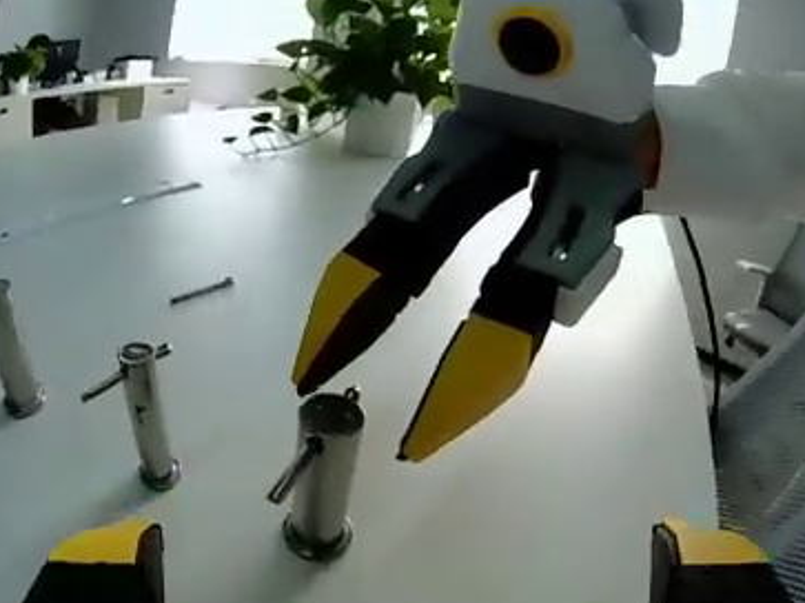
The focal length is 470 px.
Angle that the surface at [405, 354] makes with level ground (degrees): 0°
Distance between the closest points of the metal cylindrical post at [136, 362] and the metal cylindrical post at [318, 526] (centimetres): 5.2 cm
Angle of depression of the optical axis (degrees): 27°
